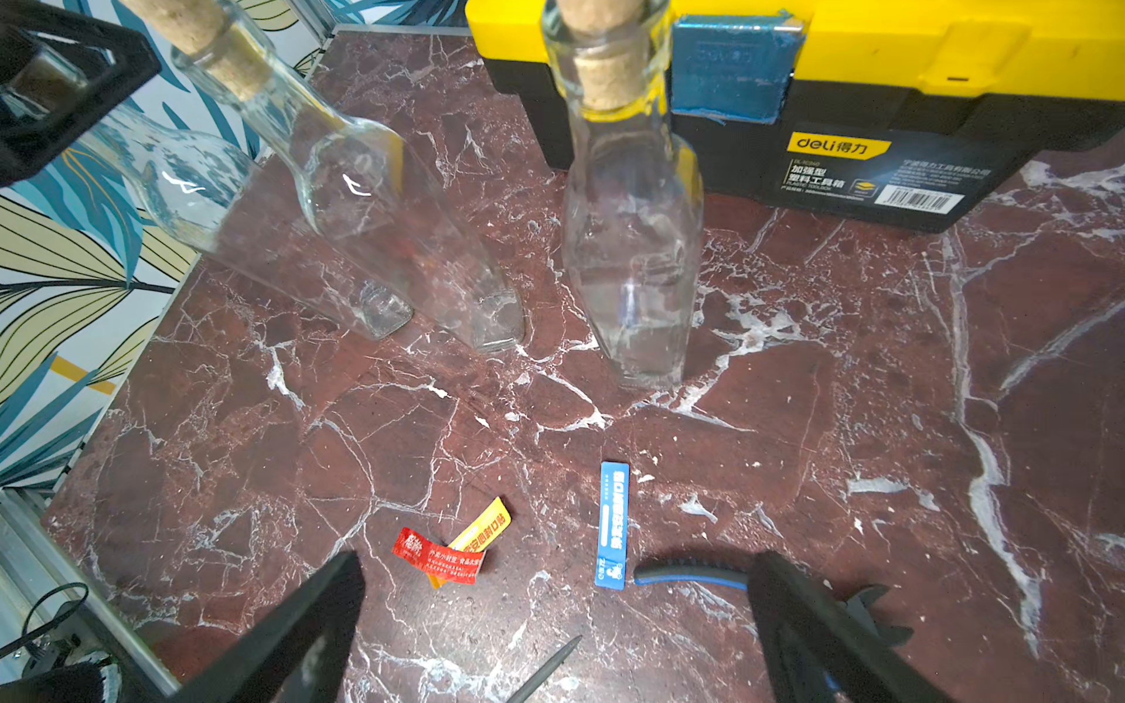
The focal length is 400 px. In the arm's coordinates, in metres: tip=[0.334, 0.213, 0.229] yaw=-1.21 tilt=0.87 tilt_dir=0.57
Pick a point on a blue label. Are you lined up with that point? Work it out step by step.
Blue label: at (615, 472)
Spot straight below the gripper: (624, 535)
Error right in the image ~ -0.004 m
Error up in the image ~ 0.041 m
Image right, in the arm's axes = (cos(yaw), sin(yaw)) = (cos(-1.21), sin(-1.21)) = (0.353, -0.936)
Image up, in the arm's axes = (-sin(yaw), cos(yaw)) = (0.936, 0.353)
Move = error right * image right + error up * image up = -0.004 * (0.353, -0.936) + 0.041 * (0.936, 0.353) = (0.037, 0.018) m
Goal = tip + move = (0.334, 0.213) + (0.037, 0.018) = (0.371, 0.231) m
Length of the move = sqrt(0.037**2 + 0.018**2) = 0.041 m
Lined up (within 0.02 m)? 0.041 >= 0.02, so no
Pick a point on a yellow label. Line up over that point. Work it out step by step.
Yellow label: at (826, 144)
Spot straight below the gripper: (624, 535)
Error right in the image ~ 0.150 m
Error up in the image ~ 0.223 m
Image right, in the arm's axes = (cos(yaw), sin(yaw)) = (cos(-1.21), sin(-1.21)) = (0.353, -0.936)
Image up, in the arm's axes = (-sin(yaw), cos(yaw)) = (0.936, 0.353)
Move = error right * image right + error up * image up = 0.150 * (0.353, -0.936) + 0.223 * (0.936, 0.353) = (0.262, -0.062) m
Goal = tip + move = (0.334, 0.213) + (0.262, -0.062) = (0.596, 0.151) m
Length of the move = sqrt(0.262**2 + (-0.062)**2) = 0.269 m
Lined up already (within 0.02 m)? 0.269 >= 0.02, so no
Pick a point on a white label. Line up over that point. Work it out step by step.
White label: at (916, 198)
Spot straight below the gripper: (624, 535)
Error right in the image ~ 0.213 m
Error up in the image ~ 0.201 m
Image right, in the arm's axes = (cos(yaw), sin(yaw)) = (cos(-1.21), sin(-1.21)) = (0.353, -0.936)
Image up, in the arm's axes = (-sin(yaw), cos(yaw)) = (0.936, 0.353)
Move = error right * image right + error up * image up = 0.213 * (0.353, -0.936) + 0.201 * (0.936, 0.353) = (0.263, -0.128) m
Goal = tip + move = (0.334, 0.213) + (0.263, -0.128) = (0.597, 0.085) m
Length of the move = sqrt(0.263**2 + (-0.128)**2) = 0.292 m
Lined up already (within 0.02 m)? 0.292 >= 0.02, so no
